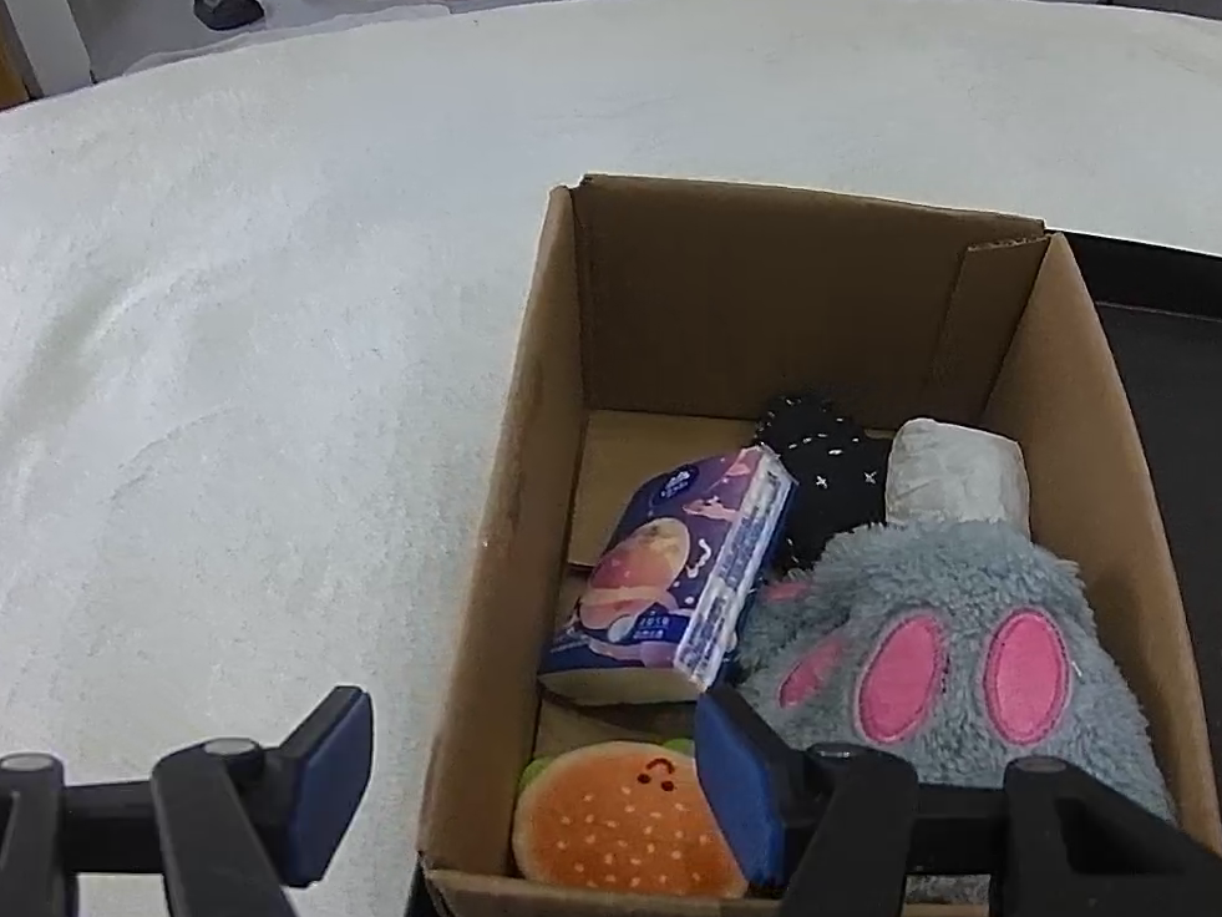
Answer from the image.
To get the purple tissue pack over to the white bed cover located at (87, 427), would it have to move closer to the camera or farther from the camera?
farther
Answer up or down. In the frame, which way is the orange burger plush from the purple tissue pack?
down
If someone dragged the orange burger plush to the white bed cover located at (87, 427), would that drag bring the object closer to the camera or farther from it?
farther
If the robot picked up the white bed cover located at (87, 427), which horizontal direction would it need to carry it to reach the cardboard box located at (683, 304)?
right
From the orange burger plush located at (613, 816) to the cardboard box located at (683, 304): what is the 3D move in camera-relative left/right, up/down and forward/back? Measure in cm. Use signs: + is right and up and forward.
[2.9, 13.4, 8.2]
In image coordinates, must the white bed cover located at (87, 427) move up or down to reach the orange burger plush?
down
